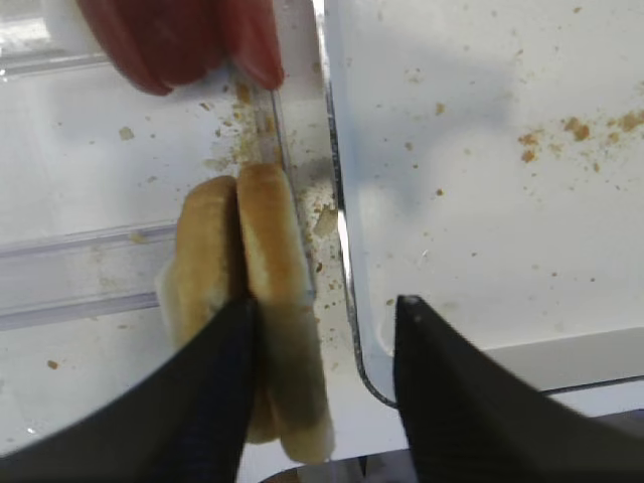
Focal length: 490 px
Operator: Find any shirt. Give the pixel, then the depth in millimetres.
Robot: I can't spot any shirt.
Operator: Give a pixel on any bun halves, and its distance along the optical axis in millimetres.
Robot: column 267, row 332, 116 mm
